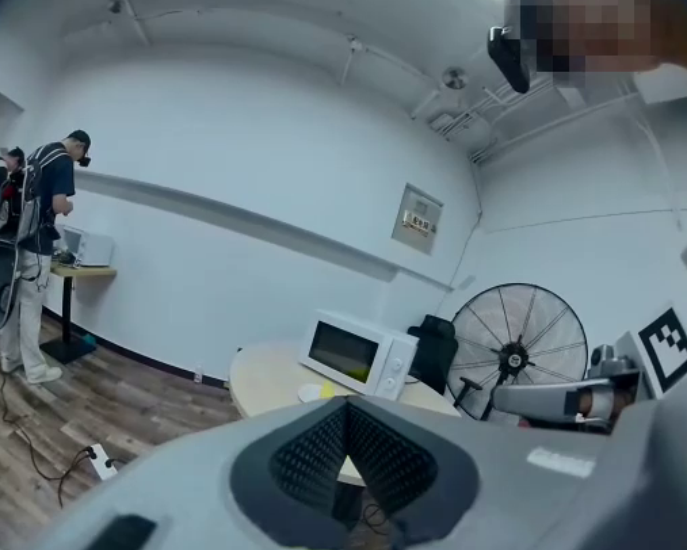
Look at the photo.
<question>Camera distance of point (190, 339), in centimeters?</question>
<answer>139 cm</answer>
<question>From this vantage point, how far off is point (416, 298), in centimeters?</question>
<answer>184 cm</answer>
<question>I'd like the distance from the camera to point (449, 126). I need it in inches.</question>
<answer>70 in</answer>
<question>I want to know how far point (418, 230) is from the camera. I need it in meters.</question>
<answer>1.82 m</answer>
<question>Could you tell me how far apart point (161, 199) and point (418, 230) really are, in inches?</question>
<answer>88 in</answer>
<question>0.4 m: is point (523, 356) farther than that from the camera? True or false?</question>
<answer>True</answer>
